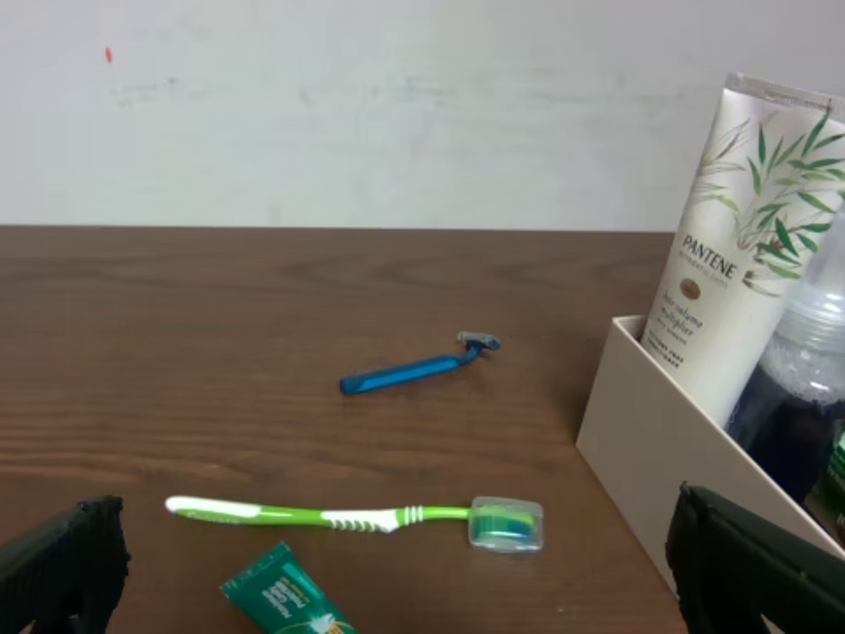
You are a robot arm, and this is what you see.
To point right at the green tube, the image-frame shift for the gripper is down.
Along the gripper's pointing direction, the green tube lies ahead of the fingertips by 10.2 cm.
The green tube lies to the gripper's left.
